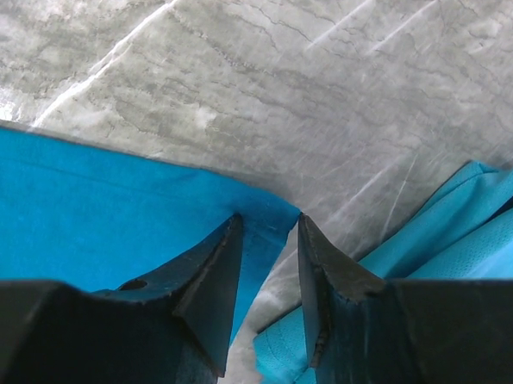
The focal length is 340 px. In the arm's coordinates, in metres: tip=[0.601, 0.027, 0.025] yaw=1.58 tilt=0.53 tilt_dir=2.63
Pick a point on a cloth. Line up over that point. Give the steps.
Cloth: pixel (482, 227)
Spot straight below the gripper: (266, 216)
Error right in the picture ≈ 0.093 m
Error up in the picture ≈ -0.005 m
Picture right, in the arm's axes = (cos(yaw), sin(yaw)) = (cos(1.58), sin(1.58)) = (-0.009, 1.000)
Picture up, in the arm's axes = (-sin(yaw), cos(yaw)) = (-1.000, -0.009)
Move = error right × picture right + error up × picture up = 0.093 × (-0.009, 1.000) + (-0.005) × (-1.000, -0.009) = (0.004, 0.093) m
Goal = tip + move = (0.601, 0.027) + (0.004, 0.093) = (0.605, 0.120) m
Length of the move = √(0.004² + 0.093²) = 0.093 m
Lined up to begin with (within 0.02 m)? 0.093 ≥ 0.02, so no
